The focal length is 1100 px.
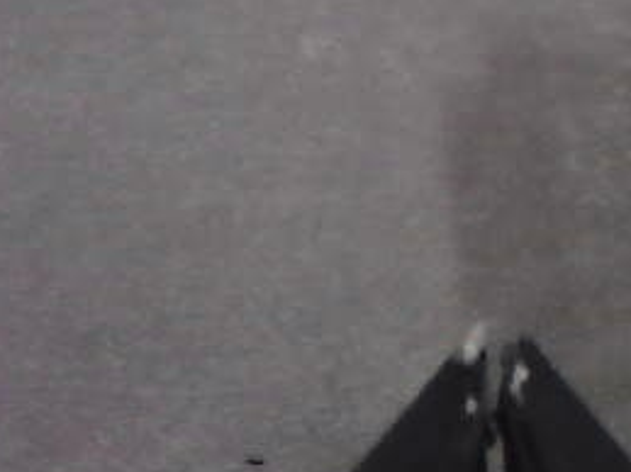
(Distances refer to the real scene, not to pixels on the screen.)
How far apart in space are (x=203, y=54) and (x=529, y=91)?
0.388 feet

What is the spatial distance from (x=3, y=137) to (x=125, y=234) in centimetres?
6.6

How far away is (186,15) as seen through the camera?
429mm

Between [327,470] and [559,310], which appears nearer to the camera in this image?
[327,470]

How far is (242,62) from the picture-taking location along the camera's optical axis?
40.2 centimetres

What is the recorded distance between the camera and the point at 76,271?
12.54 inches

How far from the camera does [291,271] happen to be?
31.5cm

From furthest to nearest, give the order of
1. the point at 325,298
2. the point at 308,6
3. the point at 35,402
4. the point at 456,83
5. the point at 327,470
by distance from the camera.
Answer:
the point at 308,6, the point at 456,83, the point at 325,298, the point at 35,402, the point at 327,470

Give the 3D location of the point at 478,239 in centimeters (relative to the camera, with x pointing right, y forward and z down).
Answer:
(4.7, 32.2, 0.1)

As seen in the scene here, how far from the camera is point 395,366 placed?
285mm

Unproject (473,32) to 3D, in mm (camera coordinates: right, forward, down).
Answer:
(60, 416, -78)

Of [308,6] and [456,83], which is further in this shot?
[308,6]

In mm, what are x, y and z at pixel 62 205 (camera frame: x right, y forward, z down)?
(-73, 341, -10)

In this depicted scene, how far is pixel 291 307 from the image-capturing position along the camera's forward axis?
0.996ft

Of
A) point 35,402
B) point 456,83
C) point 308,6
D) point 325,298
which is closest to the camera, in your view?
point 35,402

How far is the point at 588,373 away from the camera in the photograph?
279 mm

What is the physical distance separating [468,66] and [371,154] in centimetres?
6.5

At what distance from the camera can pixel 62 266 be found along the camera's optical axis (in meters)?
0.32

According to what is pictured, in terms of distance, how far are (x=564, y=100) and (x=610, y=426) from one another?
146 millimetres

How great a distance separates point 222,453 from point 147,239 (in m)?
0.08

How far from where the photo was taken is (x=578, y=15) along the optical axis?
0.42 metres

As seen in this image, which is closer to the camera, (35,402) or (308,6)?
(35,402)

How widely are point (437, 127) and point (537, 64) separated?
0.189 ft
